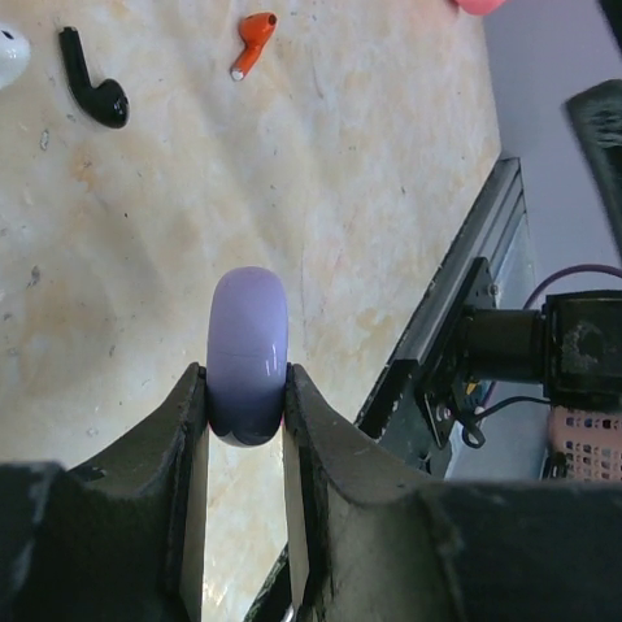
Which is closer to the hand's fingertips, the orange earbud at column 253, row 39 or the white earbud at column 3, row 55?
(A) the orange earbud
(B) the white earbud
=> (B) the white earbud
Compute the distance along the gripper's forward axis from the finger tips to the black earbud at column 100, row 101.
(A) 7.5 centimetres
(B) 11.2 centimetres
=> (A) 7.5 centimetres
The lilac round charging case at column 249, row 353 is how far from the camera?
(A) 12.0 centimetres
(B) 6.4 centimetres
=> (A) 12.0 centimetres
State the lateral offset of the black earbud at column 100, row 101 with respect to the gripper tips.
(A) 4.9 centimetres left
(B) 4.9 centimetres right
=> (A) 4.9 centimetres left
